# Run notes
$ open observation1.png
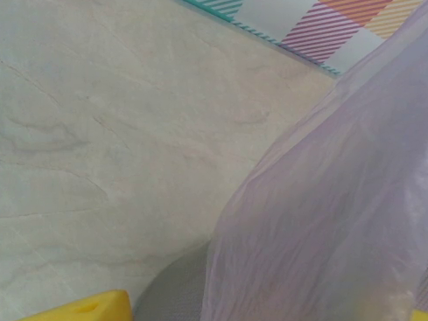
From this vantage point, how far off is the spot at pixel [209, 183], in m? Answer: 0.388
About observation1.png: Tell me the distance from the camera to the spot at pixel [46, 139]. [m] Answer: 0.329
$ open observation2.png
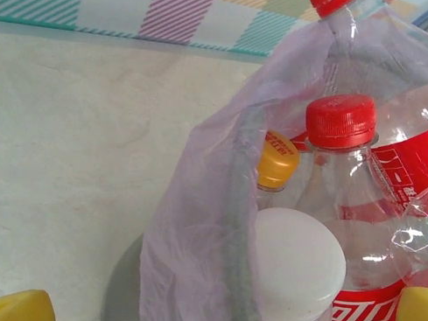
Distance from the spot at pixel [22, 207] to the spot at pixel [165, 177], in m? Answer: 0.158
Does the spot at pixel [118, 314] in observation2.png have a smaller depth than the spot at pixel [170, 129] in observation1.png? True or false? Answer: true
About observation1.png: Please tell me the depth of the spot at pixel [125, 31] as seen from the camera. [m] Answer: 0.415
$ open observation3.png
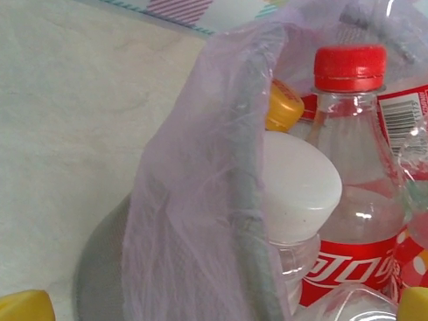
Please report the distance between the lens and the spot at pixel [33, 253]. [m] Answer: 0.305
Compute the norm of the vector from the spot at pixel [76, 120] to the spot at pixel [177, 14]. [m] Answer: 0.262
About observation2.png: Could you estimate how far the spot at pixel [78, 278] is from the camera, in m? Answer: 0.328
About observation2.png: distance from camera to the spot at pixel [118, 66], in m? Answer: 0.460
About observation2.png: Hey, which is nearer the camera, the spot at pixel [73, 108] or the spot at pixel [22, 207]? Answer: spot at pixel [22, 207]
